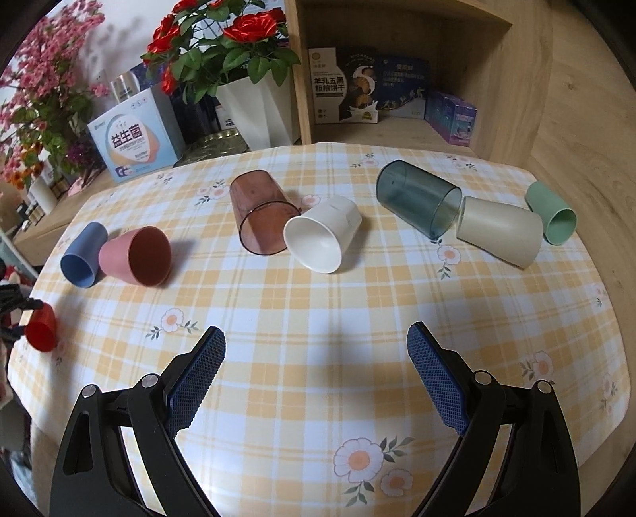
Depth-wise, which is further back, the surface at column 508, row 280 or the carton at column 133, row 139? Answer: The carton at column 133, row 139.
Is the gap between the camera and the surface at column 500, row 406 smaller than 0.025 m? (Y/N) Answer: N.
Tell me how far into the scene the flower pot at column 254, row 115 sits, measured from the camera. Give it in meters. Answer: 0.402 m.
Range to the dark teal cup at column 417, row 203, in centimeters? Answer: 25.1 cm.
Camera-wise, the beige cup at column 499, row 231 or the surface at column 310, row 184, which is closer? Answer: The beige cup at column 499, row 231.
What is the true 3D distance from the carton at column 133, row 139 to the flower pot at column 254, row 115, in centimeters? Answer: 38.2 cm.
